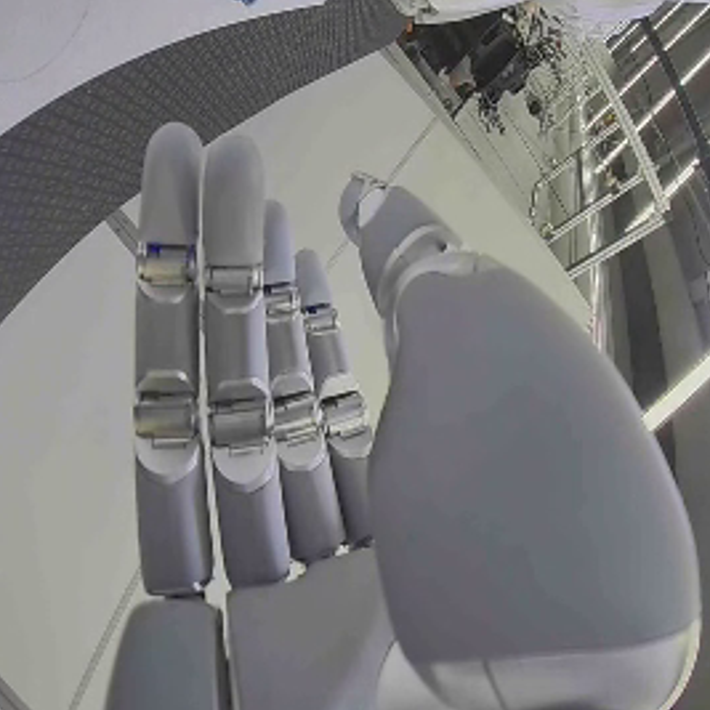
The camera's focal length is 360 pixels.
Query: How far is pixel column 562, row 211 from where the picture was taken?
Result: 2319 millimetres
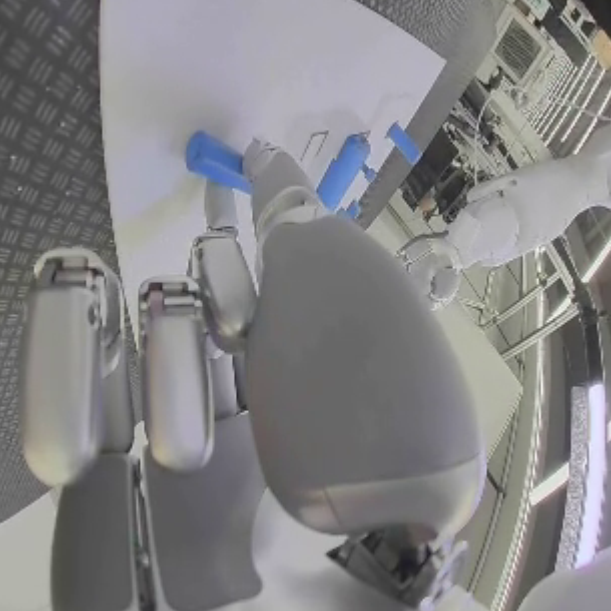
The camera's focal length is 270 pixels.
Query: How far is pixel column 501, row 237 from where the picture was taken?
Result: 344 millimetres
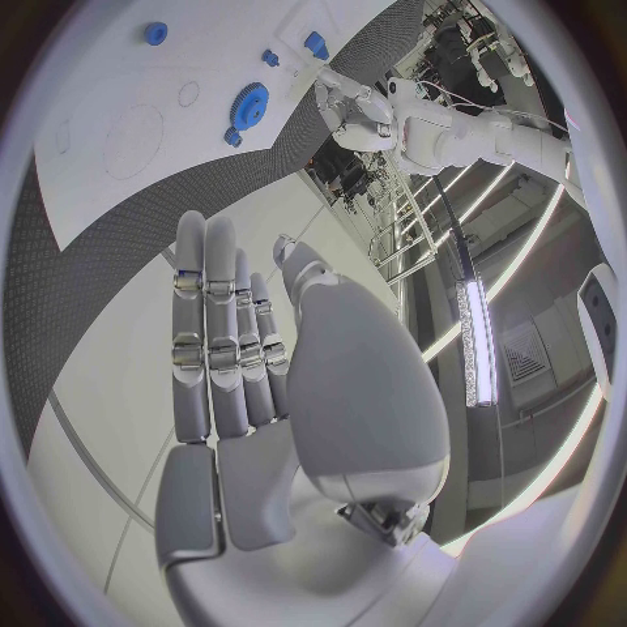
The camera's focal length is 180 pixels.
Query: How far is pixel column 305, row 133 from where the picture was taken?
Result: 392 millimetres
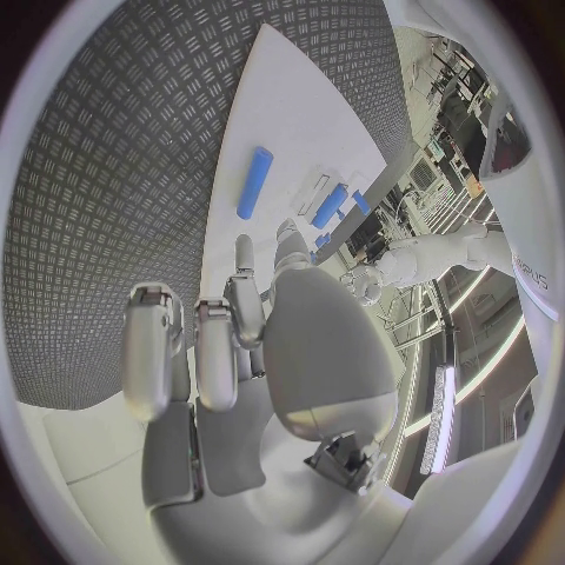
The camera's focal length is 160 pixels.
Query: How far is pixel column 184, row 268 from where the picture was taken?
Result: 153 millimetres
